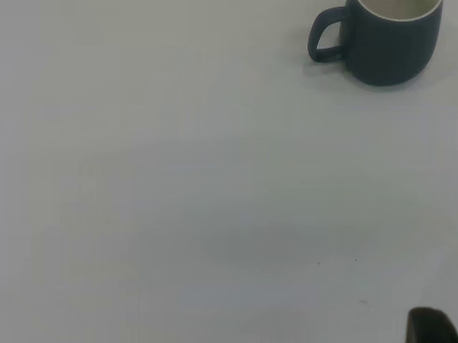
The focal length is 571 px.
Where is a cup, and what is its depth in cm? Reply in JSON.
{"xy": [393, 32], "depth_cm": 49.8}
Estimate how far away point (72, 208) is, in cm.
50.9
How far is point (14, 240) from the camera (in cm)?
49.5
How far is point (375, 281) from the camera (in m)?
0.491
